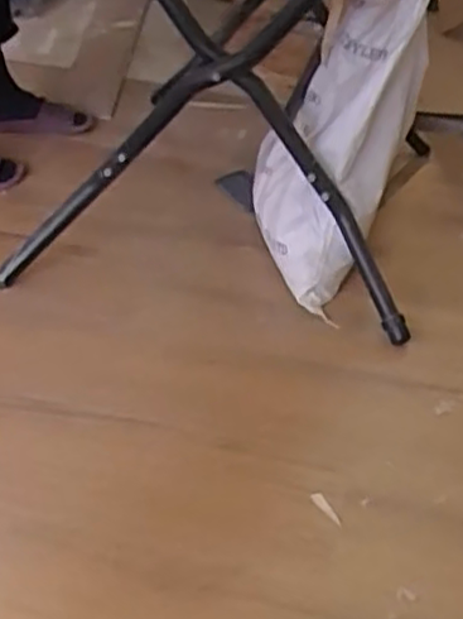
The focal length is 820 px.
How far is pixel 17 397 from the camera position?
1216 mm

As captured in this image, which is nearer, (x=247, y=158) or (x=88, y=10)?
(x=247, y=158)

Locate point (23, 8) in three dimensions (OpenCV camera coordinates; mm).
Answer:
(-552, -802, 2231)

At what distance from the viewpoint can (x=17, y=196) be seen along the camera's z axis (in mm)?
1664

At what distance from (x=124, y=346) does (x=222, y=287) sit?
8.63 inches

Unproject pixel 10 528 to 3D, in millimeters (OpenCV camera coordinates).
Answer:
(-270, 269, 1044)

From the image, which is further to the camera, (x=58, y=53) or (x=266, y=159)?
(x=58, y=53)

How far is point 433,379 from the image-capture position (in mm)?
1266

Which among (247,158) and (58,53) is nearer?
(247,158)

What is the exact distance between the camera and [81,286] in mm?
1444

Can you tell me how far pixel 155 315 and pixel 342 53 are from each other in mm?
520

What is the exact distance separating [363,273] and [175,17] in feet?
1.659

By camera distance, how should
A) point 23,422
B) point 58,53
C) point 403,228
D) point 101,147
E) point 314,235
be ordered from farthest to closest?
point 58,53
point 101,147
point 403,228
point 314,235
point 23,422

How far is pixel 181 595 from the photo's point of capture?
3.198 feet

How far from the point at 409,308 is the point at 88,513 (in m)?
0.634

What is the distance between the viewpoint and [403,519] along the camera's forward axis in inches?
41.63

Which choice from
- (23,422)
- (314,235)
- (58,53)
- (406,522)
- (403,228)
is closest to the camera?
(406,522)

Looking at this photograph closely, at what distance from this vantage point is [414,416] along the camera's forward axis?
3.901ft

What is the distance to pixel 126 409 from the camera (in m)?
1.205

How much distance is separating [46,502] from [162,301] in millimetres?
445

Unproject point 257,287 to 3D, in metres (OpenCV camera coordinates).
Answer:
(0.047, -0.039, 1.447)

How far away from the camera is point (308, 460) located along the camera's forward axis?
112.5 centimetres

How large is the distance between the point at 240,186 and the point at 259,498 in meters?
0.769
